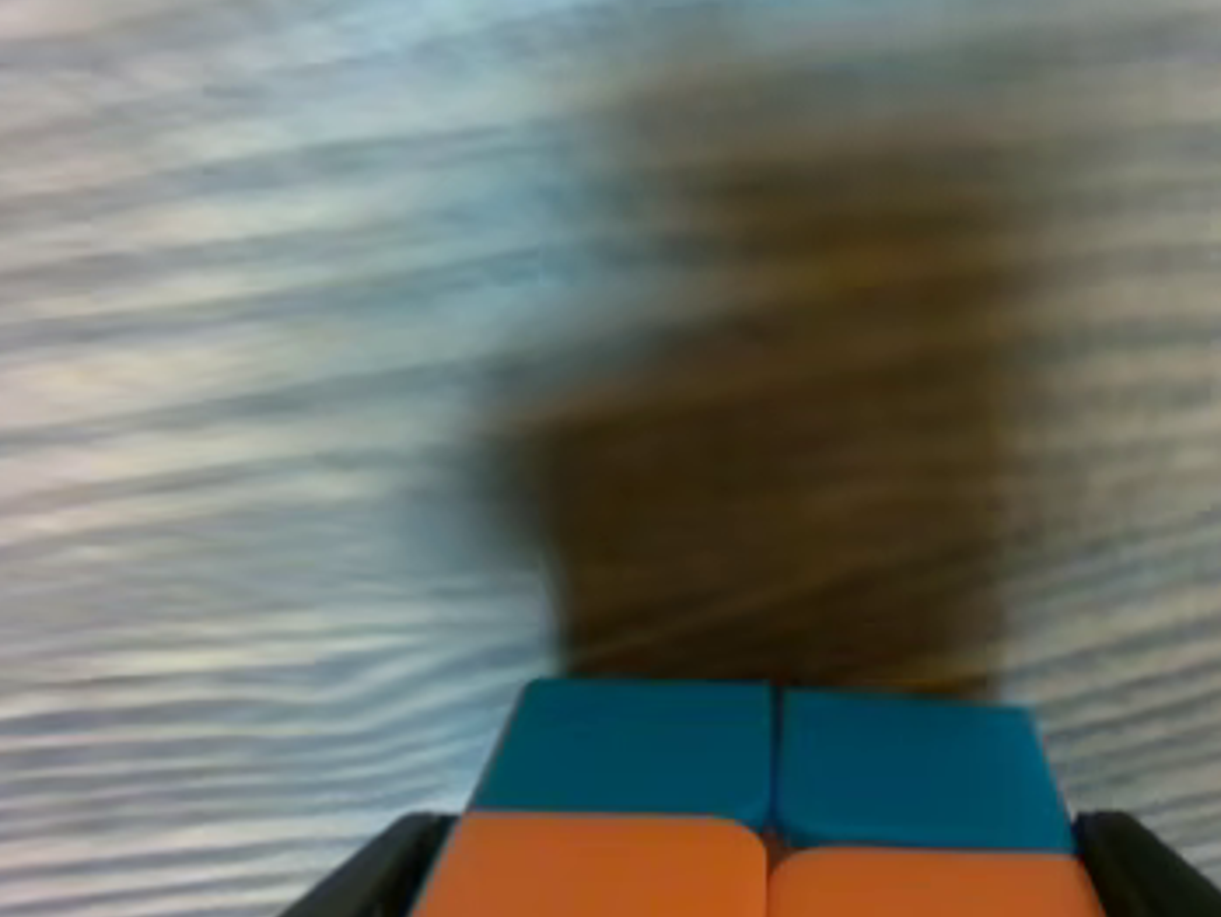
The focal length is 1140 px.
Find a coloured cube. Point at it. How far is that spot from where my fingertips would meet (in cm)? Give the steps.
Where the fingertips would meet: at (750, 881), depth ~ 9.5 cm
Coloured cube: at (907, 771), depth ~ 8.9 cm
Ahead = object depth - fingertip depth = 8.9 - 9.5 = -0.6 cm
Right of the fingertips ~ 1.2 cm
Down from the fingertips ~ -1.1 cm
Straight-line distance = sqrt(ahead**2 + right**2 + down**2) = sqrt((-0.6)**2 + 1.2**2 + (-1.1)**2) = 1.7 cm
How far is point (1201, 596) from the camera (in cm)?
12.1
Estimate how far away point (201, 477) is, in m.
0.12
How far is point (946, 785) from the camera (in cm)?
8.7
